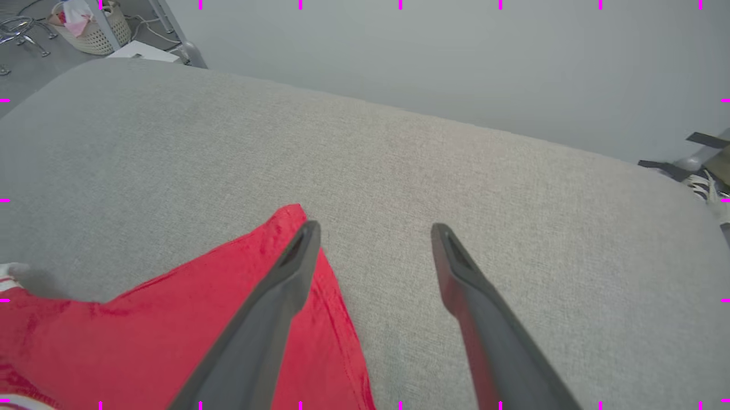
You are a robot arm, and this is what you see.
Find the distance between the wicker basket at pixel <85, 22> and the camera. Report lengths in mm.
Roughly 1111mm
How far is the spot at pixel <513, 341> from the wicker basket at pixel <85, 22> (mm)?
Roughly 1791mm
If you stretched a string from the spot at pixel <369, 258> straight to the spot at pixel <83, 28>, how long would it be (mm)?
Roughly 1681mm
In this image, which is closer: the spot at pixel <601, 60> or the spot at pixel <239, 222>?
The spot at pixel <239, 222>
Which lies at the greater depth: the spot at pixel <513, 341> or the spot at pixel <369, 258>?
The spot at pixel <369, 258>
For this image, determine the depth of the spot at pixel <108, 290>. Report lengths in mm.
Roughly 268mm
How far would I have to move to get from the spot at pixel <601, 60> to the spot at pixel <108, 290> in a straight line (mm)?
Roughly 716mm
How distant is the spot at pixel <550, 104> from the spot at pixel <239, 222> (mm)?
Roughly 565mm
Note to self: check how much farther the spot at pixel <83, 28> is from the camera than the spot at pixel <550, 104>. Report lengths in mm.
Roughly 611mm
